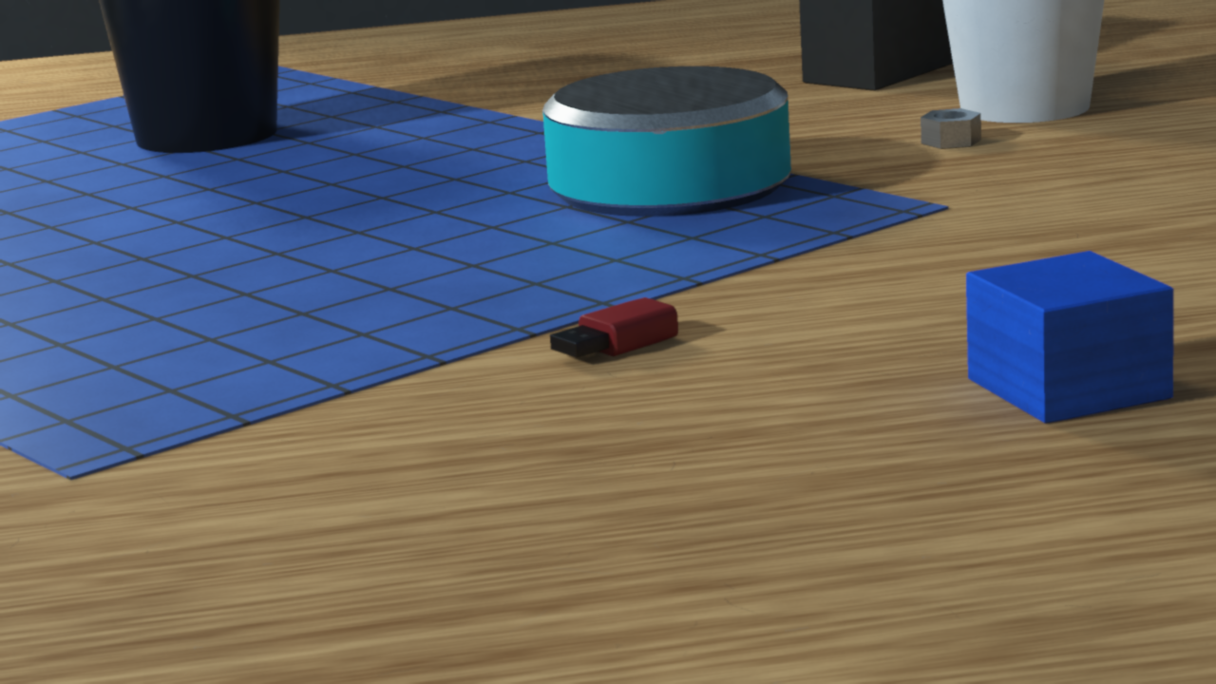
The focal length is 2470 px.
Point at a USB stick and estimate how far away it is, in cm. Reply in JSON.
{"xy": [618, 329], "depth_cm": 69.0}
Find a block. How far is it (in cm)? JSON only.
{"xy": [1070, 335], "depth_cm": 61.5}
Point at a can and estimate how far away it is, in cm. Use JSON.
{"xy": [667, 141], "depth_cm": 81.9}
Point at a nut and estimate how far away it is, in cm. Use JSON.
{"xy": [951, 128], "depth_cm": 89.7}
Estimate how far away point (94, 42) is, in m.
1.307
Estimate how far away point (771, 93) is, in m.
0.842
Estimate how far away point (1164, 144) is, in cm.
88.4
